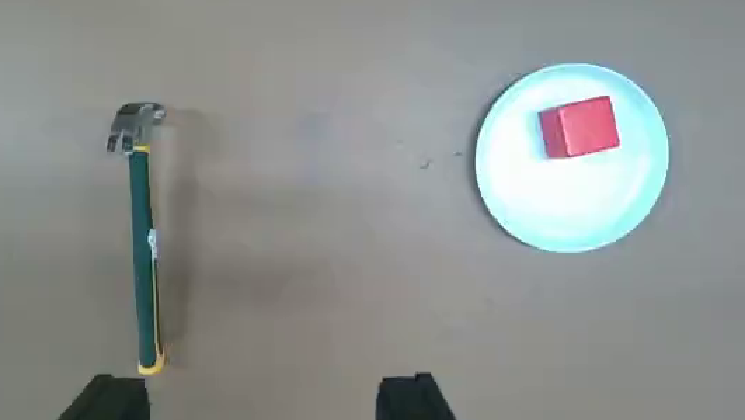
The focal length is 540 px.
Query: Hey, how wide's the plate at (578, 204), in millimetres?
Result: About 184 mm, judging by the image.
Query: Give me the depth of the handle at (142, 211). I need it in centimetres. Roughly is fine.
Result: It's 53 cm away.
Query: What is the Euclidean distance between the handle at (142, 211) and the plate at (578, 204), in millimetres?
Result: Around 437 mm, point to point.
